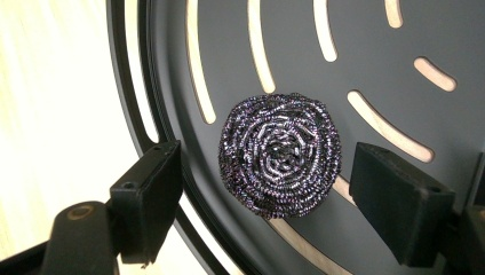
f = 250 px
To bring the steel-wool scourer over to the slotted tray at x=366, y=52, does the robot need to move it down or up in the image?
up

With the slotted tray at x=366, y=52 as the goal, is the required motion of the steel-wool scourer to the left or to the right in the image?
right

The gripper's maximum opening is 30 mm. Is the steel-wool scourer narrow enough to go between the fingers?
no

